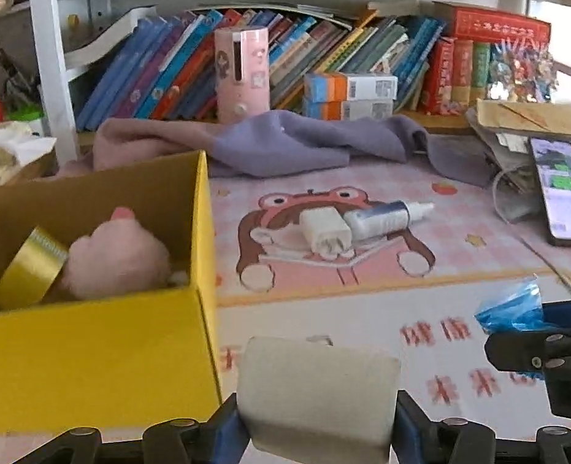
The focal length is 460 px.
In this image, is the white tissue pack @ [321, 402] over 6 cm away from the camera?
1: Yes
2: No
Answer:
1
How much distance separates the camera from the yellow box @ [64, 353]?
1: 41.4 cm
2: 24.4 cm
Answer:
2
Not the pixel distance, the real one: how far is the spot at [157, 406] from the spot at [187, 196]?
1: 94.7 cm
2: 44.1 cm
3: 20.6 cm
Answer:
3
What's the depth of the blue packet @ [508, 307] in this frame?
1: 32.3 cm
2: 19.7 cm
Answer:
2
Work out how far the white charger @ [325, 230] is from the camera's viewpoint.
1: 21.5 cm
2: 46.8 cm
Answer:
2
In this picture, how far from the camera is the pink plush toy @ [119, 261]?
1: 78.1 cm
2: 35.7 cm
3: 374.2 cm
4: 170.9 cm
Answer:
2
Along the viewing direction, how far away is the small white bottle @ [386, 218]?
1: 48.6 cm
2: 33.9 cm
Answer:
1
